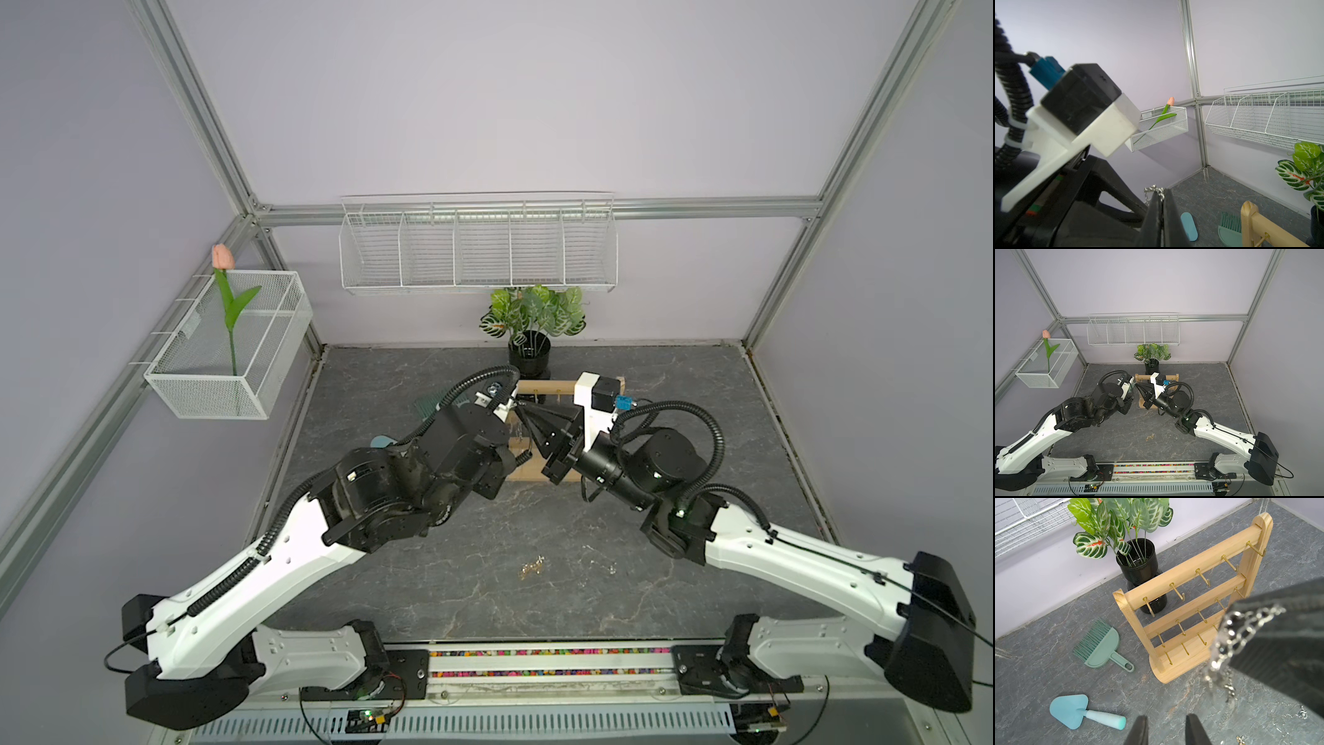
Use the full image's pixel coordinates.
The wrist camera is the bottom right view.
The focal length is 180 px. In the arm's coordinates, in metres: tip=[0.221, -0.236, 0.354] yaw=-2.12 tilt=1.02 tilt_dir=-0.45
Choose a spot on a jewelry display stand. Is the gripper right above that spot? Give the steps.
Jewelry display stand: pixel (1210, 557)
Where the gripper would land: (1189, 736)
Offset right in the picture ≈ 0.056 m
Offset up in the picture ≈ 0.192 m
Picture right, in the arm's axes = (cos(yaw), sin(yaw)) = (cos(-2.12), sin(-2.12)) = (-0.522, -0.853)
Picture up, in the arm's axes = (-sin(yaw), cos(yaw)) = (0.853, -0.522)
Move = offset right × picture right + offset up × picture up = 0.056 × (-0.522, -0.853) + 0.192 × (0.853, -0.522) = (0.135, -0.148) m
Target = tip + move = (0.221, -0.236) + (0.135, -0.148) = (0.356, -0.384) m
Length of the move = √(0.135² + (-0.148)²) = 0.200 m
Lined up (within 0.02 m)? 0.200 ≥ 0.02, so no
